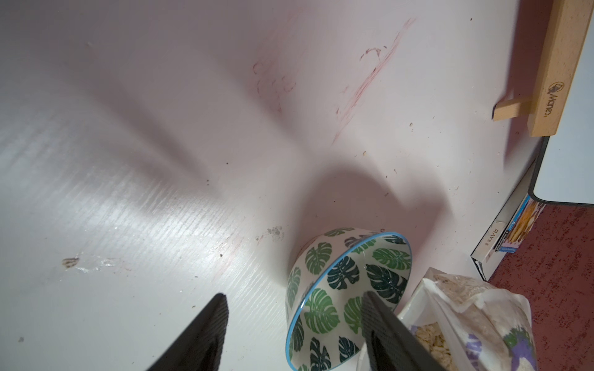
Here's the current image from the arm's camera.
Is the gripper pointing at the monstera bowl at (x=348, y=272) tightly enough, meaning within 40 mm? True or false? Answer: False
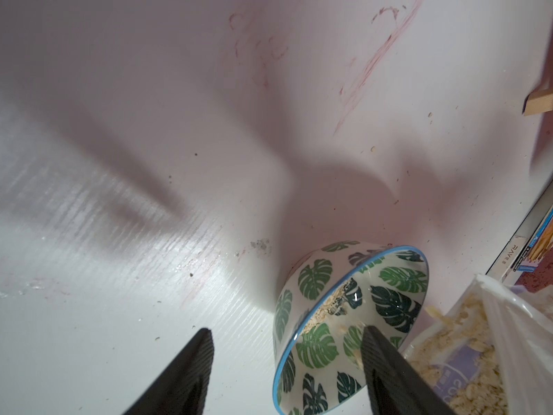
Is the gripper pointing at the breakfast bowl at (x=317, y=283) tightly enough, meaning within 30 mm? True or false? Answer: True
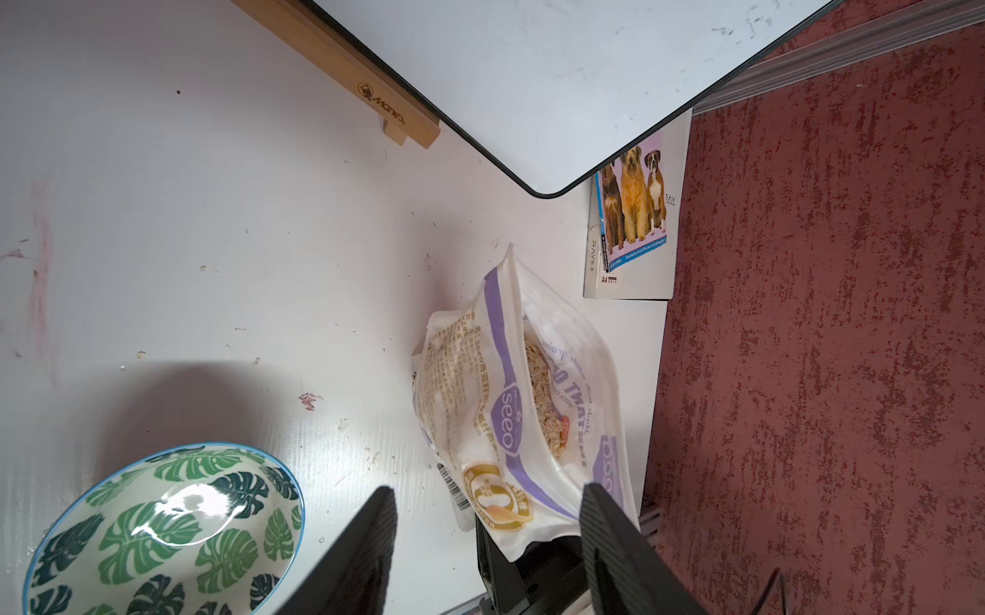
Is the gripper pointing at the pouch at (x=505, y=404) tightly enough, meaning within 50 mm? True or false? Answer: True
